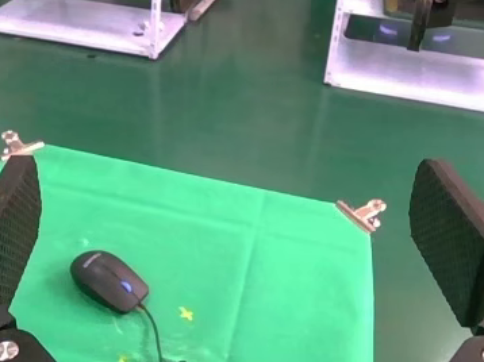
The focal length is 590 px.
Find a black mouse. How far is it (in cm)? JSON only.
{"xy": [106, 280], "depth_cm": 72.2}
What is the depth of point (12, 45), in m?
2.612
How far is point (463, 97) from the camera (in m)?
2.306
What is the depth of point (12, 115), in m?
2.147
